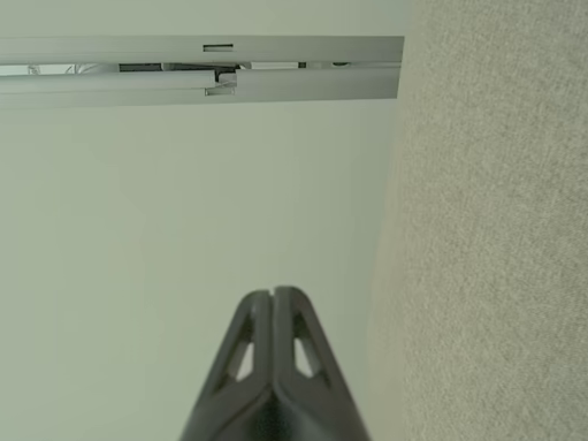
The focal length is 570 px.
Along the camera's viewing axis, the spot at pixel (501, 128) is 264 mm out.
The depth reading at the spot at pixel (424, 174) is 354 mm.
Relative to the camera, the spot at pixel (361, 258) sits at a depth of 841 mm.
